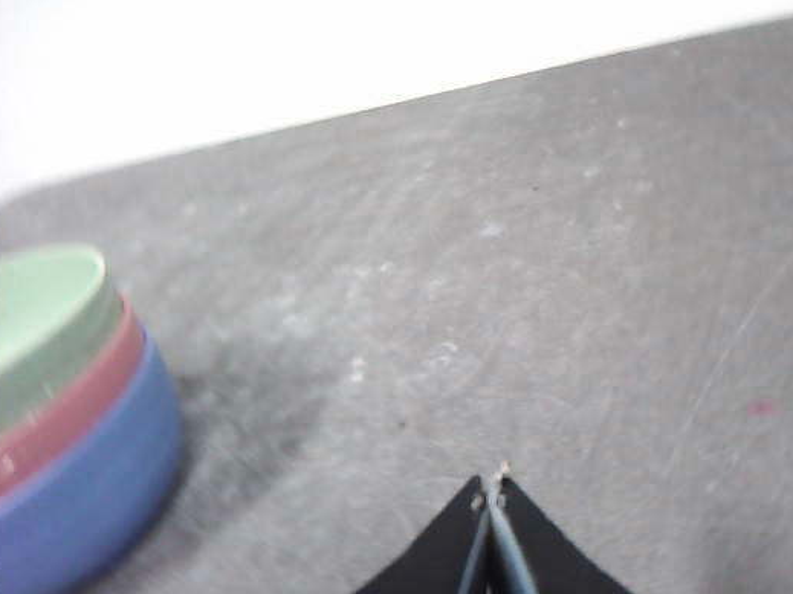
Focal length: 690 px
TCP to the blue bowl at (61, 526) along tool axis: 11.1 cm
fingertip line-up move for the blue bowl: 16.5 cm left and 8.4 cm down
